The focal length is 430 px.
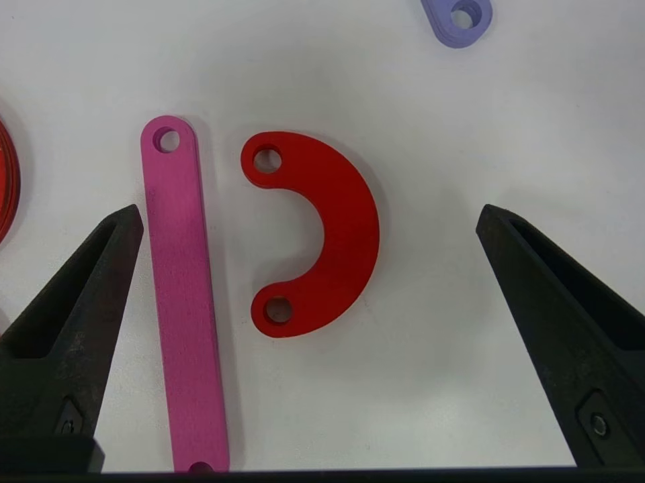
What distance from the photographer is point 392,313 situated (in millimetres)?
156

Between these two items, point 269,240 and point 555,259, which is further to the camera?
point 269,240

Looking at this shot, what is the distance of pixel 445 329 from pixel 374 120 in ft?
0.256

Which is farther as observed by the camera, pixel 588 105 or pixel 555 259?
pixel 588 105

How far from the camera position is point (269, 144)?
14.6cm

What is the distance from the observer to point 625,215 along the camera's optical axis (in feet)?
0.536

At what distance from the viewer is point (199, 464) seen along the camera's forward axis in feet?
0.473

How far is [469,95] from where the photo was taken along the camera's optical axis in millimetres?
160

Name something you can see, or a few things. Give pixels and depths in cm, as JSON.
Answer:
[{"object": "red C-shaped curve", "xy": [351, 235], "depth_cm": 14.7}, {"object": "pink strip", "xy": [183, 302], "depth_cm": 14.4}]

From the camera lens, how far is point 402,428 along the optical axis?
0.507 ft

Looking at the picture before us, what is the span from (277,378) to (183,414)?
34 millimetres

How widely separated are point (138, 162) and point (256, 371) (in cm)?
8.5

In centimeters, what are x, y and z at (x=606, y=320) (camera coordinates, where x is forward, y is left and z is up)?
(8.8, -5.4, -1.5)

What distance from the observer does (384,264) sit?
15.6cm

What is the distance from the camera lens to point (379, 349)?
0.508ft

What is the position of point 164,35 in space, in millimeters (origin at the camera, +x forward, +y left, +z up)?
(151, 57, 75)

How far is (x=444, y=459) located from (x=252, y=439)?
2.65 inches
